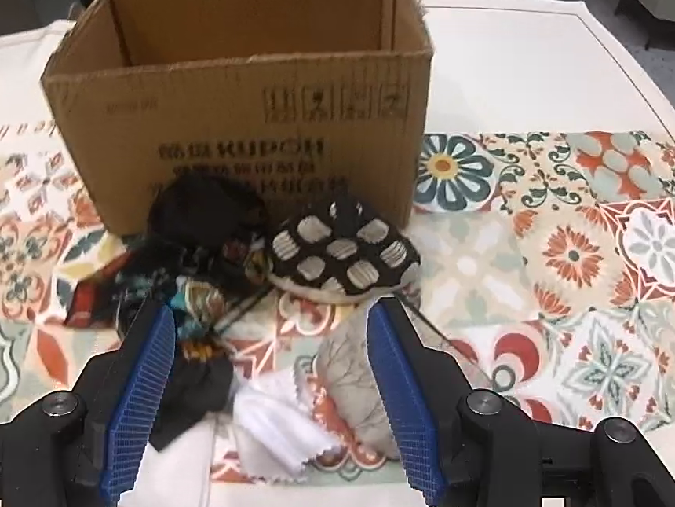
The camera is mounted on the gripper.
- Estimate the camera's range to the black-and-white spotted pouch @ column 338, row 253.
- 30.0 cm
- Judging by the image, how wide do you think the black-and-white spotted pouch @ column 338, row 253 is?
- 8.7 cm
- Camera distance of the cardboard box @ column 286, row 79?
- 25.6 cm
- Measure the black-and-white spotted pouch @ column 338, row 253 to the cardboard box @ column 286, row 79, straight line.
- 11.4 cm
